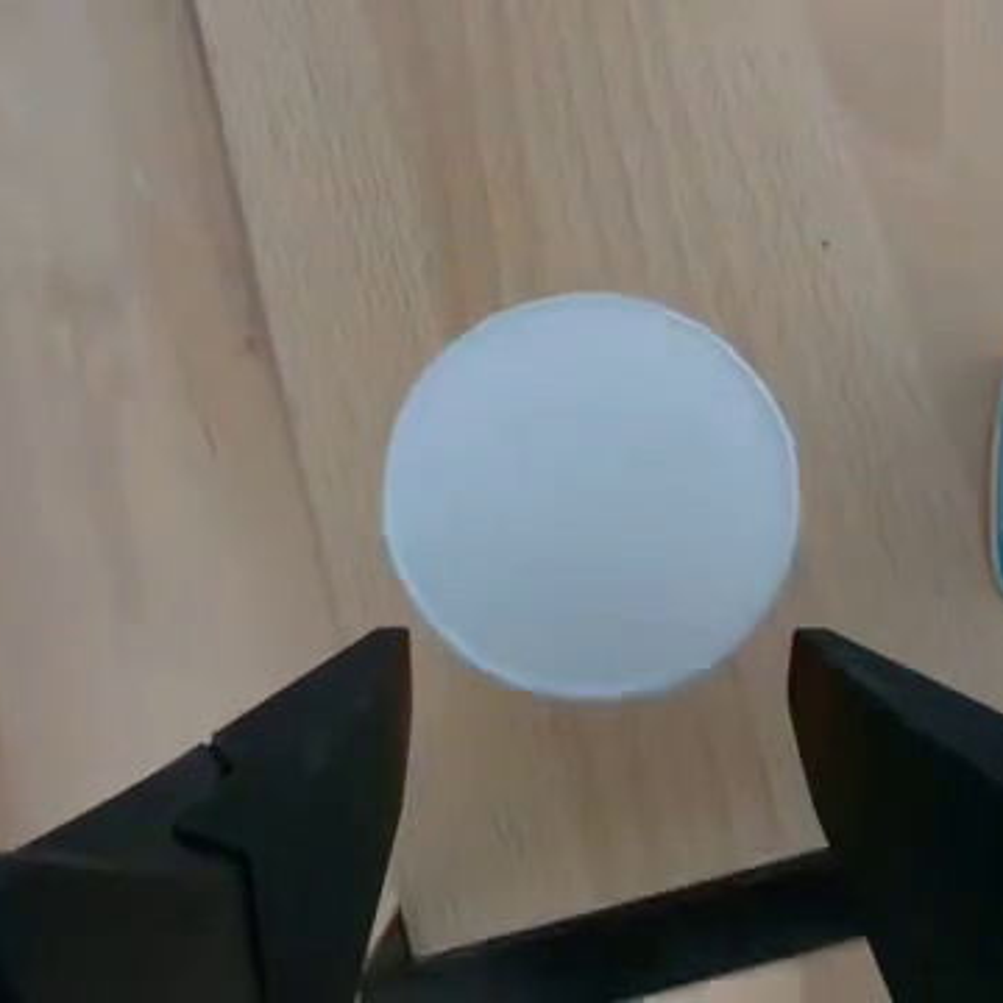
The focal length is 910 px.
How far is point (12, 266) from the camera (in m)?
0.329
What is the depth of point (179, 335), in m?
0.324
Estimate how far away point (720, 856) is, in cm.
15.5
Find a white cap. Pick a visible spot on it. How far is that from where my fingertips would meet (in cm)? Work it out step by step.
Where the fingertips would meet: pixel (612, 662), depth ≈ 10.9 cm
White cap: pixel (592, 472), depth ≈ 9.9 cm
Forward = object depth − fingertip depth = 9.9 − 10.9 = -1.0 cm
Right of the fingertips ≈ -0.3 cm
Down from the fingertips ≈ -2.2 cm
Distance = √(forward² + right² + down²) = √((-1.0)² + (-0.3)² + (-2.2)²) = 2.4 cm
